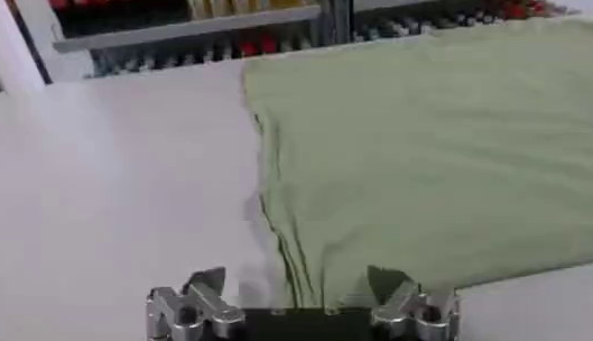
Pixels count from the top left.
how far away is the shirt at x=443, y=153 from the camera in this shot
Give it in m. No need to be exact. ~0.34 m
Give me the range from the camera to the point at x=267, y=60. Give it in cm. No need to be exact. ~60 cm
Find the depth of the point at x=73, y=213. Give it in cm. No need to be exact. ~31 cm
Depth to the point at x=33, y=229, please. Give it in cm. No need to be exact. ~29 cm
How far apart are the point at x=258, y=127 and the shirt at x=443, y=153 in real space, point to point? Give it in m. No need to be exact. ~0.19 m
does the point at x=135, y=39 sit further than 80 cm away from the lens yes
